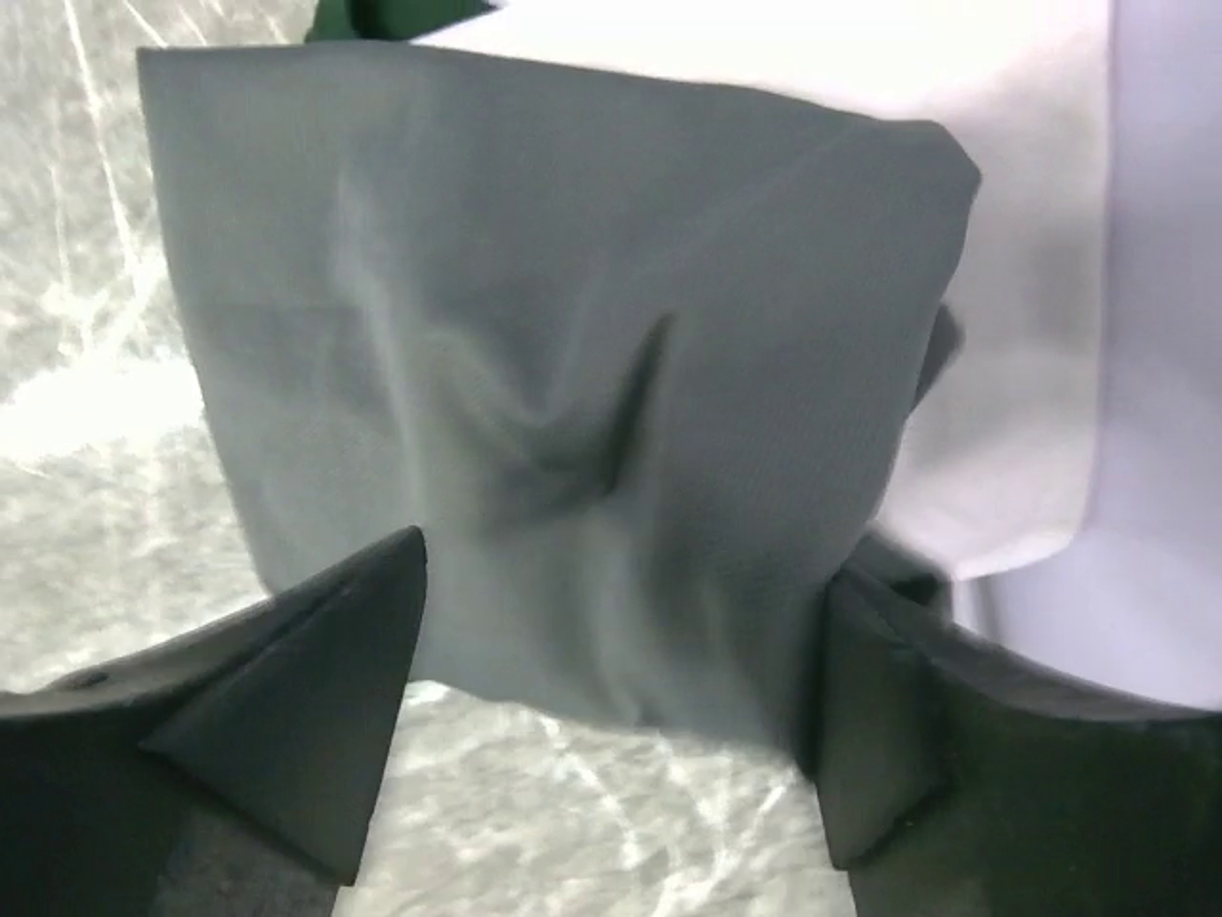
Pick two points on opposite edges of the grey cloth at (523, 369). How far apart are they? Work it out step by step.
True size ≈ 17.9 cm
Edges: (477, 695), (567, 69)
Size in pixels = √((567 - 477)² + (695 - 69)²) = 632 px
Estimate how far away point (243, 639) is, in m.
0.090
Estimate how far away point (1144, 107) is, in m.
0.172
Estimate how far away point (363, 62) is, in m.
0.195
